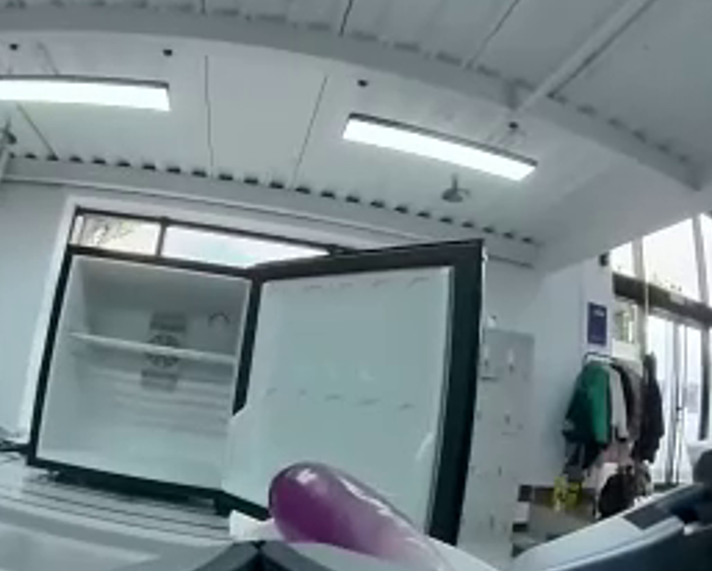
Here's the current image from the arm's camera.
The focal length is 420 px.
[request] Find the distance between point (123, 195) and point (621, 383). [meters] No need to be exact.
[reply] ~5.2 m
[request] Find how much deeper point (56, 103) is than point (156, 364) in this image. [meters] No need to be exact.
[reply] ~1.6 m
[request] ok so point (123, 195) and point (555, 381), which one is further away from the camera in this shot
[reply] point (555, 381)
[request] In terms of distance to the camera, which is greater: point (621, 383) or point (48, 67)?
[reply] point (621, 383)
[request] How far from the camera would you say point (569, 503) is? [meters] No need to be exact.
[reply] ~3.7 m
